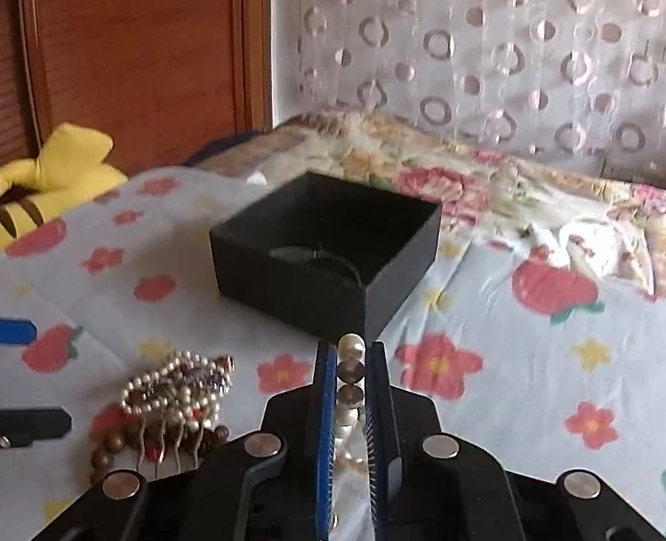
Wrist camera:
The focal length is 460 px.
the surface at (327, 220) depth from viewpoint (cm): 39.9
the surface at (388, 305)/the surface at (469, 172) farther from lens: surface at (469, 172)
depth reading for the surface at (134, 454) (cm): 22.3
